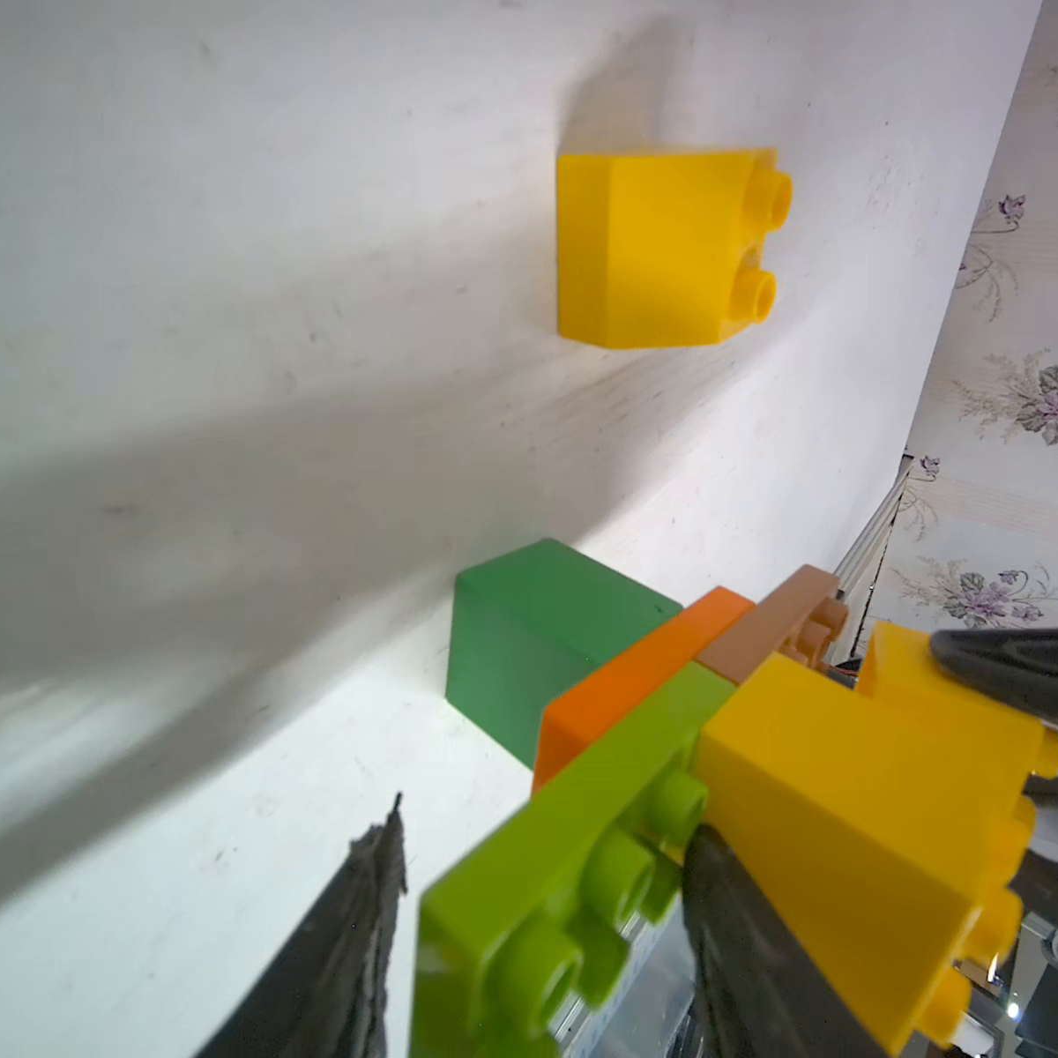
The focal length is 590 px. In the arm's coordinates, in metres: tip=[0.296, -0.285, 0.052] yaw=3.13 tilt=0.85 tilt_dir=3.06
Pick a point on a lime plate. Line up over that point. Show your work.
Lime plate: pixel (561, 880)
Spot straight below the gripper: (379, 709)
Gap right in the picture ≈ -0.010 m (measured parallel to the ground, though from here the point appears right of the landing spot)
Gap up in the picture ≈ 0.020 m (measured parallel to the ground, though from here the point appears below the landing spot)
Picture right, in the arm's axes = (cos(yaw), sin(yaw)) = (cos(3.13), sin(3.13)) = (-1.000, 0.012)
Picture up, in the arm's axes = (-sin(yaw), cos(yaw)) = (-0.012, -1.000)
Move = gap right · picture right + gap up · picture up = -0.010 · (-1.000, 0.012) + 0.020 · (-0.012, -1.000) = (0.010, -0.020) m
Goal = tip + move = (0.296, -0.285) + (0.010, -0.020) = (0.306, -0.305) m
Distance to move = √(0.010² + (-0.020)²) = 0.022 m
Already lined up (within 0.02 m)? 0.022 ≥ 0.02, so no
